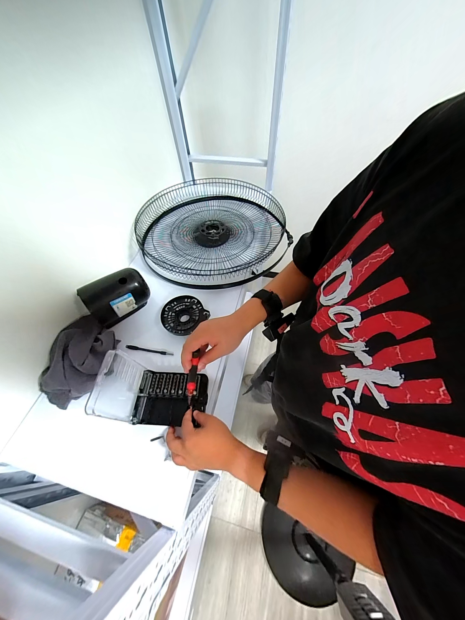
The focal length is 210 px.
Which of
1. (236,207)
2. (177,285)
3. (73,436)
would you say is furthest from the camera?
(236,207)

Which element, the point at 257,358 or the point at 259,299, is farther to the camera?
the point at 257,358

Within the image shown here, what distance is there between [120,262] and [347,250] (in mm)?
1456

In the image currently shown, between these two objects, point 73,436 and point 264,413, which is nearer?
point 73,436

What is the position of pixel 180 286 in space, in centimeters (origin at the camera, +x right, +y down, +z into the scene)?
(-15.9, -7.3, 64.8)

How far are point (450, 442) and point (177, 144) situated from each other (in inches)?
45.38

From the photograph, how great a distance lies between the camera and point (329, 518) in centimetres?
27.0

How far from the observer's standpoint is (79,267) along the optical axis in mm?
1306

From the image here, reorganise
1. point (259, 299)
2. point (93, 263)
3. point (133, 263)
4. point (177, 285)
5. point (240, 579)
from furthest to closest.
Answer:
1. point (93, 263)
2. point (240, 579)
3. point (133, 263)
4. point (177, 285)
5. point (259, 299)

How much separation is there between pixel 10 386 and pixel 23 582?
13.53 inches

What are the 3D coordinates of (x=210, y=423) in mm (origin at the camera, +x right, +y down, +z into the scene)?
(-40, 208, 390)

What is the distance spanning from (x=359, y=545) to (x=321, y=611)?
115.8 centimetres

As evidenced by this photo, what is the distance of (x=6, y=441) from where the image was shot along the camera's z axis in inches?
18.05

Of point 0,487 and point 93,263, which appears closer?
point 0,487

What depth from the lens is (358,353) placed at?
0.785 ft

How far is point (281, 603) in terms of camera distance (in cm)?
89.4

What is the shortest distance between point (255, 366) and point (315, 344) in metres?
1.20

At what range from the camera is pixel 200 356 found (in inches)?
15.05

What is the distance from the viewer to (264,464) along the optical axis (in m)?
0.33

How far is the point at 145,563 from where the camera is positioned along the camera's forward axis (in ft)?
0.86

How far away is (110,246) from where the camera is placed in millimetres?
1325

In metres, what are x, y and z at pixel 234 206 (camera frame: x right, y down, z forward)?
(0.007, -0.413, 0.851)

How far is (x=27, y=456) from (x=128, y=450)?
0.22 metres
